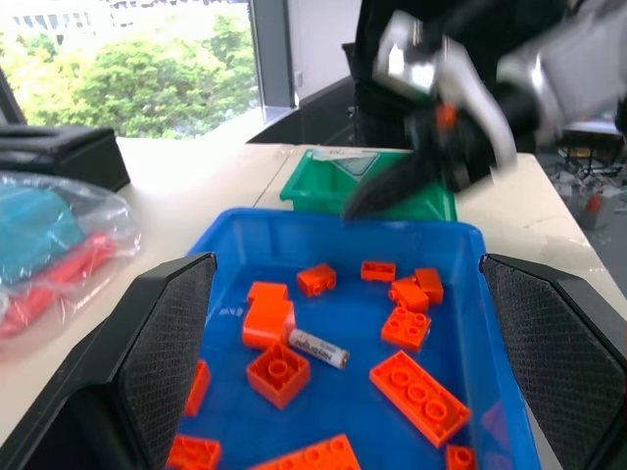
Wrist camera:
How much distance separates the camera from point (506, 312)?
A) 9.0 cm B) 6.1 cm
A) 9.0 cm
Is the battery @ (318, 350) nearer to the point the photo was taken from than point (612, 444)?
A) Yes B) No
B) No
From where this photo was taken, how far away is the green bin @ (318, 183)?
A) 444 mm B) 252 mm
A) 444 mm
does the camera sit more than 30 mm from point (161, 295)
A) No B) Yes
B) Yes
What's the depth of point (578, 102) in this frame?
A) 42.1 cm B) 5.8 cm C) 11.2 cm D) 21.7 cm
D) 21.7 cm
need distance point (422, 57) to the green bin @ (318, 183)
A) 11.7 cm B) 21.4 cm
B) 21.4 cm
